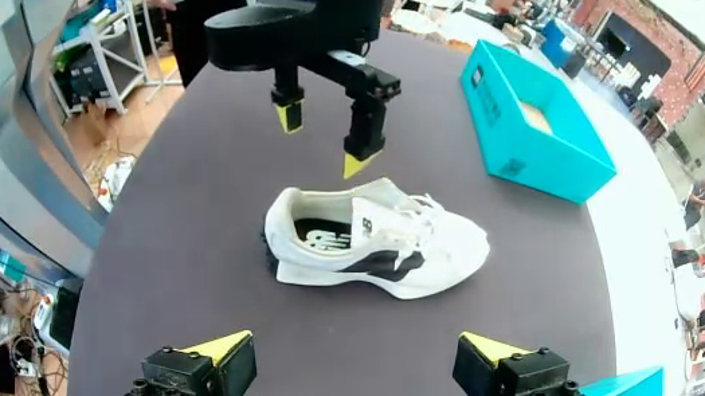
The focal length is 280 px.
The distance from the camera to the shoe is 27.6 centimeters.
Measured from the camera, the teal box is 37.3 centimeters away.
To fit around the shoe, the fingers should spread 12.4 centimeters.
